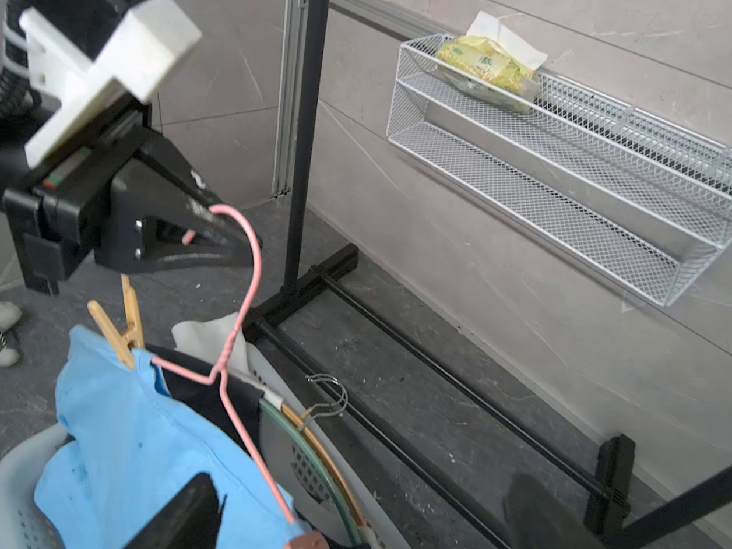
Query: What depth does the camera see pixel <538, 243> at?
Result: 63 centimeters
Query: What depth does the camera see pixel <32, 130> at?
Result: 20 centimeters
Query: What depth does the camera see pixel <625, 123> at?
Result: 47 centimeters
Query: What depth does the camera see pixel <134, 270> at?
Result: 23 centimeters
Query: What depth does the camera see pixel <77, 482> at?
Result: 37 centimeters
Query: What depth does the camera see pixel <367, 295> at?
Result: 76 centimeters
